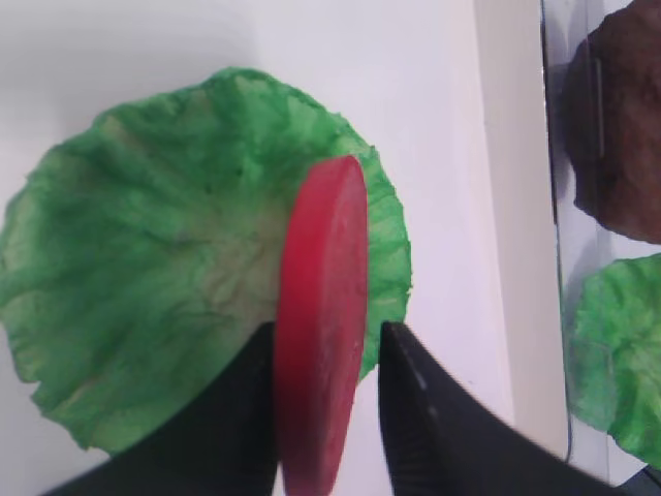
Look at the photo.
In this wrist-cam shot, should you move up or down to point straight at the smooth red round tomato slice at (318, 332)?
A: down B: up
B: up
Are you pointing at the ruffled green lettuce leaf at (155, 279) closely enough that the miss is under 1 inch?
A: No B: Yes
A: No
If the hand keeps moving straight where it points, how far until the fingertips are level with the ruffled green lettuce leaf at (155, 279)?
0.8 inches
what depth is the smooth red round tomato slice at (318, 332) at
A: 3.5 inches B: 6.5 inches C: 22.4 inches D: 12.0 inches
A: 3.5 inches
